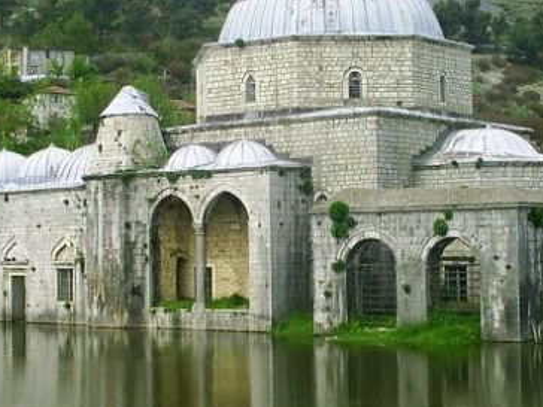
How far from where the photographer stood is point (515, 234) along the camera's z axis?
101 feet

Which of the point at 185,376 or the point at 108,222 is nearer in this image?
the point at 185,376

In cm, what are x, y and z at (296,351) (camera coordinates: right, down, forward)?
(54, 325, 3056)

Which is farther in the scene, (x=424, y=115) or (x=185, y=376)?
(x=424, y=115)

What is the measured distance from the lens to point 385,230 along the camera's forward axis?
32.7 meters

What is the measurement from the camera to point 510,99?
78.8 metres

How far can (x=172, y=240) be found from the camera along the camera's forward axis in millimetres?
40979

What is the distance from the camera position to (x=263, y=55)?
130ft

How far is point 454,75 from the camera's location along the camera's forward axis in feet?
135

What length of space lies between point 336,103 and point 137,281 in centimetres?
744

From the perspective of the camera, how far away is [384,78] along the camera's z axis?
39.2 m

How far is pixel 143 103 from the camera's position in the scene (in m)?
40.0

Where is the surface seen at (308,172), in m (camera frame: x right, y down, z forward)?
(0.97, -0.83, 36.78)

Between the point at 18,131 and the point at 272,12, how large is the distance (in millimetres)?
31612

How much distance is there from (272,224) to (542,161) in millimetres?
7303

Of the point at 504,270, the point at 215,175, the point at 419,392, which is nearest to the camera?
the point at 419,392

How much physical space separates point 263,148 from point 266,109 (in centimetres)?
267

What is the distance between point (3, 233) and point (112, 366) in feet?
55.0

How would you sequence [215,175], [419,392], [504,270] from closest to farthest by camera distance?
[419,392]
[504,270]
[215,175]

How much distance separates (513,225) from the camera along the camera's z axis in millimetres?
30761

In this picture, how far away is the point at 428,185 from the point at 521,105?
41.9 m

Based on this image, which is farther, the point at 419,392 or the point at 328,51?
the point at 328,51

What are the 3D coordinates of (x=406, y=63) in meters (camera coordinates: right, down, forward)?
(3.83, -3.97, 39.24)
